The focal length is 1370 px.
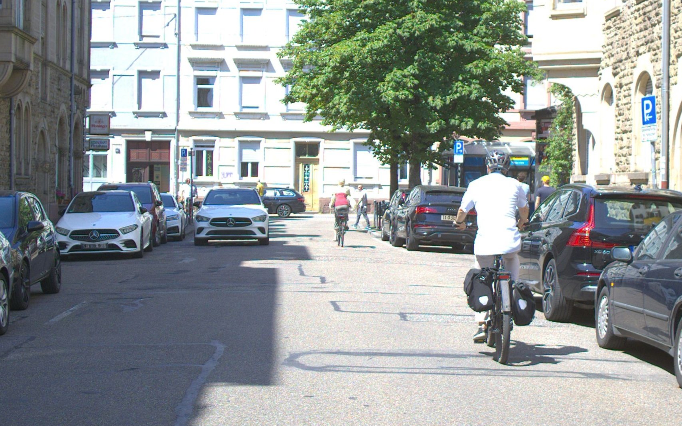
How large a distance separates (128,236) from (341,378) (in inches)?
691

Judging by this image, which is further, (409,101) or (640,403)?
(409,101)

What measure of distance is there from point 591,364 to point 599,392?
5.72 feet

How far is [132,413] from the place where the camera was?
8867 millimetres

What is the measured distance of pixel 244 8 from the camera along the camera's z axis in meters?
71.3

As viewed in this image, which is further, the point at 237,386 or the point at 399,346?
the point at 399,346

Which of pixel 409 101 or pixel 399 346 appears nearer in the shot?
pixel 399 346

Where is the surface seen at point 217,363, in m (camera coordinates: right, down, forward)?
(-1.04, 1.26, 11.53)

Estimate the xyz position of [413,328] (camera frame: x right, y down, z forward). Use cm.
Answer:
(76, 121, 1431)

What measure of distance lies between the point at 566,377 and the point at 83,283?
460 inches

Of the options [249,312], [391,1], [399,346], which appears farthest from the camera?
[391,1]

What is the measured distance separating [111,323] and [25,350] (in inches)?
90.8

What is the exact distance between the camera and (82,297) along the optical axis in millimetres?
18647

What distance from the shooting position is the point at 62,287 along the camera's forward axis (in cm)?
1913

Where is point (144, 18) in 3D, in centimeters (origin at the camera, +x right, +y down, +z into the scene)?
(-1026, -1007, 7112)

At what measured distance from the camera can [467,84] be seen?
42354 millimetres

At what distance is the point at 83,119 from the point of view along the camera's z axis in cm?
4839

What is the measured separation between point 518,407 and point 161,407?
8.03 ft

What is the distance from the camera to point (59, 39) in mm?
44206

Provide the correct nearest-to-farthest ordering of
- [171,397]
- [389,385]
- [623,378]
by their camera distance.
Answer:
[171,397], [389,385], [623,378]

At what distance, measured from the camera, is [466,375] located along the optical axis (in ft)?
36.2

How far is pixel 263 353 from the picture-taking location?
12243 millimetres

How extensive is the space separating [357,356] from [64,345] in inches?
112
